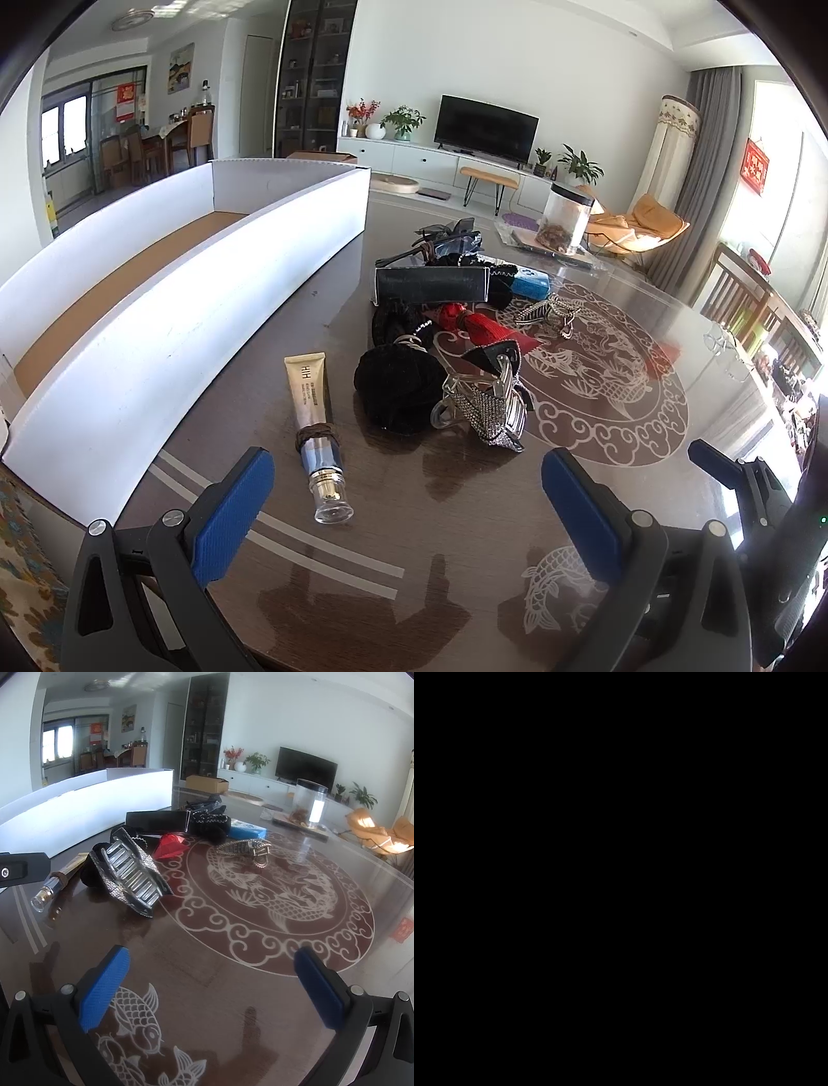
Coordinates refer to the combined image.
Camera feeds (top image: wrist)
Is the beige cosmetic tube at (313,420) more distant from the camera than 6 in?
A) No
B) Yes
B) Yes
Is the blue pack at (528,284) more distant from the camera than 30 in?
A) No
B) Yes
A) No
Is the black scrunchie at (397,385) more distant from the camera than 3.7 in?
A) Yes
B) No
A) Yes
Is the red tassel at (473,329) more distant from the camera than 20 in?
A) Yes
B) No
B) No
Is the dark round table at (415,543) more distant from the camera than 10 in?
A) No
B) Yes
A) No
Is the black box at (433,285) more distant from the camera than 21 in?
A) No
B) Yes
A) No
